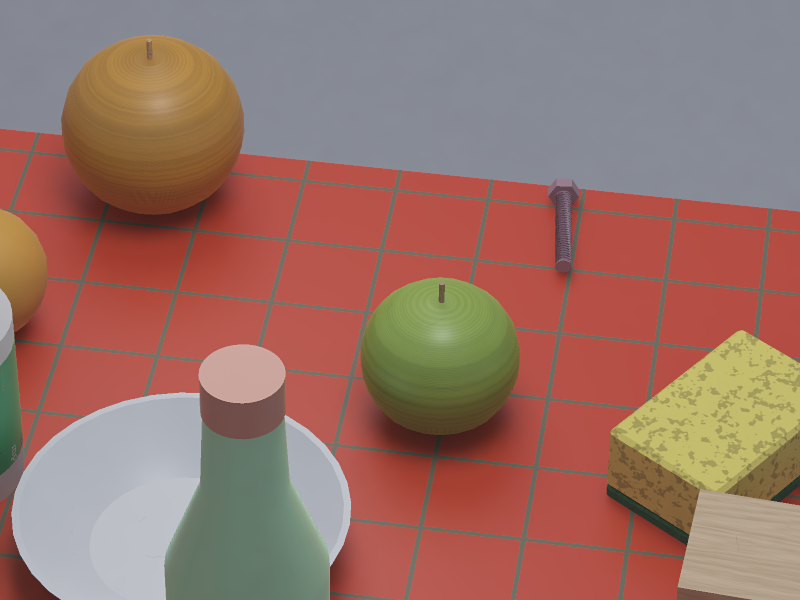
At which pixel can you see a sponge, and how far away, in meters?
[711, 436], 1.463 meters

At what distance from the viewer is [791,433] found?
1.466 metres

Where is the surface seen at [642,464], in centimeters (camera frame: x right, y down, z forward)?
(10.1, 6.9, 146.1)

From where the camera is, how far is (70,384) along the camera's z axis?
153.9 centimetres

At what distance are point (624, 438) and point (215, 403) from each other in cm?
30.9

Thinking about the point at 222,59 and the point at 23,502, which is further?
the point at 222,59

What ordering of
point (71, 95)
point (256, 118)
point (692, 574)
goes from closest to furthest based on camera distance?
point (692, 574) < point (71, 95) < point (256, 118)

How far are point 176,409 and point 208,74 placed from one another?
0.178 metres

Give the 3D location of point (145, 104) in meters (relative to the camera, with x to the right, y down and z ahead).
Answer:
(-0.115, -0.088, 1.574)

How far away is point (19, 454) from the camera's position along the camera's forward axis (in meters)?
1.485

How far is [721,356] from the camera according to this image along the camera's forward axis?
1500 millimetres

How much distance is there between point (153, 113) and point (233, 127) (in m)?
0.043

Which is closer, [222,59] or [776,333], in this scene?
[776,333]

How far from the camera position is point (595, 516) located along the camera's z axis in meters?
1.481

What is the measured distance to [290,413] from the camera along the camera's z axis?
1.527 meters

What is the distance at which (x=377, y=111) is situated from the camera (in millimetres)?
3138

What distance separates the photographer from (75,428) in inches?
58.37

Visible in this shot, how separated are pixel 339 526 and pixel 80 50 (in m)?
1.809
